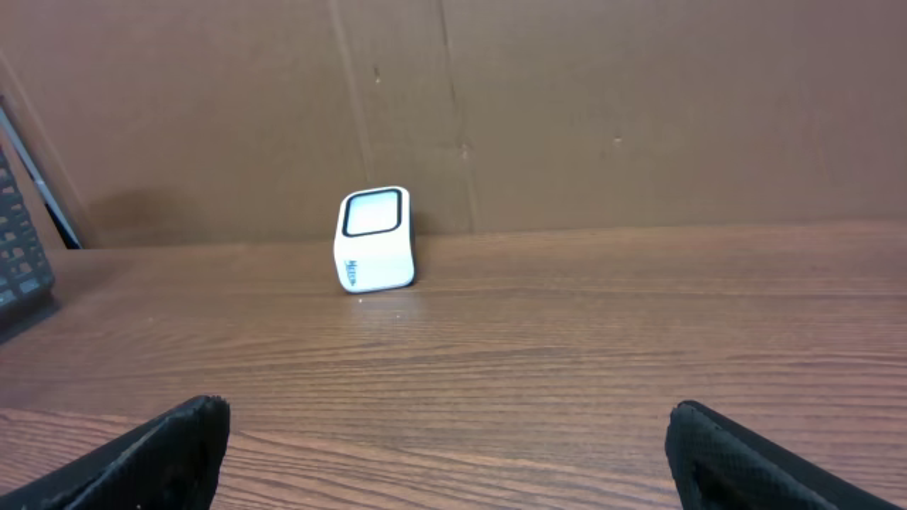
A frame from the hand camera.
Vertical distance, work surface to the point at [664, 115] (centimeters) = 14
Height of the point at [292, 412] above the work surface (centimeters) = 0
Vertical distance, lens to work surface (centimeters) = 26
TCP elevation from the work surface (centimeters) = 19
